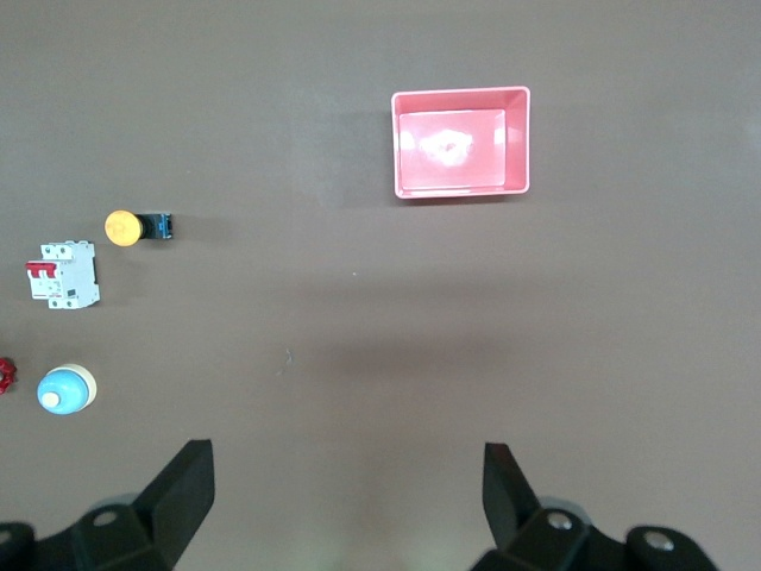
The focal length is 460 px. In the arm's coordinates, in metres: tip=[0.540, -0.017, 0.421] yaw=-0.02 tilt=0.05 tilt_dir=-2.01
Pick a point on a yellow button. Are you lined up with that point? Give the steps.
Yellow button: pixel (123, 225)
Going straight down, the gripper lands at: (378, 281)
Gap right in the image ≈ -0.274 m
Gap up in the image ≈ 0.075 m
Image right, in the arm's axes = (cos(yaw), sin(yaw)) = (cos(-0.02), sin(-0.02)) = (1.000, -0.020)
Image up, in the arm's axes = (-sin(yaw), cos(yaw)) = (0.020, 1.000)
Move = gap right × image right + gap up × image up = -0.274 × (1.000, -0.020) + 0.075 × (0.020, 1.000) = (-0.273, 0.080) m
New position = tip + move = (0.540, -0.017) + (-0.273, 0.080) = (0.267, 0.063) m
Distance to move = √((-0.273)² + 0.080²) = 0.284 m
Lined up (within 0.02 m)? 0.284 ≥ 0.02, so no
